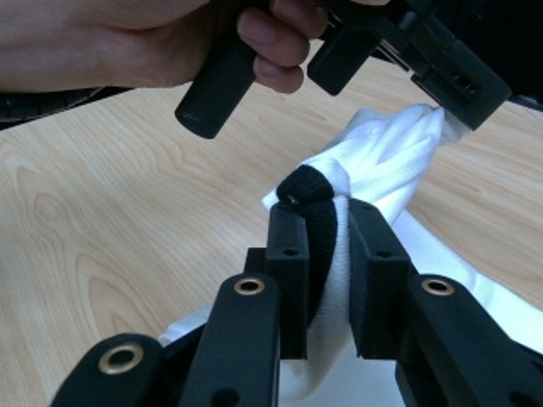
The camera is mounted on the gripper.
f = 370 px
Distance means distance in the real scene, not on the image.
how far is it the point at 33,156 to the point at 277,131
Use a full sentence. -> The straight-line distance between the point at 33,156 and the point at 277,131 is 25.1 centimetres.
What's the distance from my viewpoint to the point at 423,282? Use a full sentence. -> From where the picture was taken, the point at 423,282 is about 7.1 centimetres away.
Tell me the distance from the viewpoint to the point at 33,156. Use a full sentence. -> The point at 33,156 sits 38.2 centimetres from the camera.
How far does the camera sit from the point at 309,224? Use a full sentence. -> The depth of the point at 309,224 is 9.5 centimetres.
How far back from the lens is the point at 347,326? Use a full sentence. -> By my estimate, the point at 347,326 is 8.9 centimetres from the camera.
Compute the depth of the point at 423,141 in camera coordinates. Use a full sentence. -> The point at 423,141 has a depth from the camera of 16.4 centimetres.
In terms of distance to the camera, which is greater: the point at 277,131 or the point at 119,245? Use a full sentence. -> In this photo, of the point at 277,131 and the point at 119,245, the more distant one is the point at 277,131.
